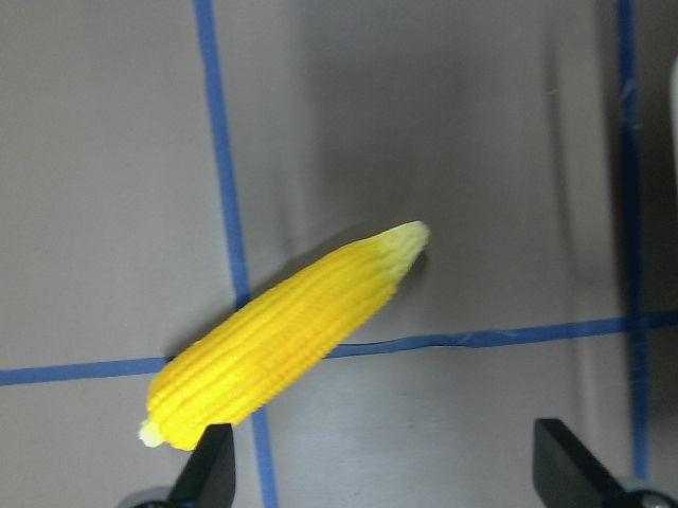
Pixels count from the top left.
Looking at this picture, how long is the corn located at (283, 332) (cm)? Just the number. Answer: 19.7
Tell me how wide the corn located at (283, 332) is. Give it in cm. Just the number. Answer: 4.9
